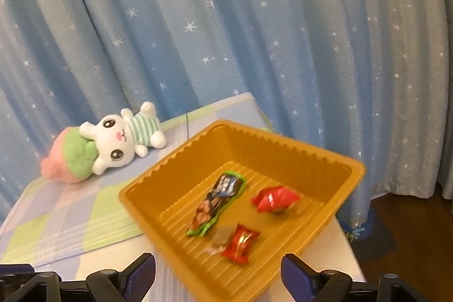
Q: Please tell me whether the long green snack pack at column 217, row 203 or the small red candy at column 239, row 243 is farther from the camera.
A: long green snack pack
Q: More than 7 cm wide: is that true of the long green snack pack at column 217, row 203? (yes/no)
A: No
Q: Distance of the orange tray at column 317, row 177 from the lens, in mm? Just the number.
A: 320
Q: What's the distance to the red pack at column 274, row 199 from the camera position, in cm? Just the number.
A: 32
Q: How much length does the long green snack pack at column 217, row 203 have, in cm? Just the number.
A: 11
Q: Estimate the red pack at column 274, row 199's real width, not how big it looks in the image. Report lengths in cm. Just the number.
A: 3
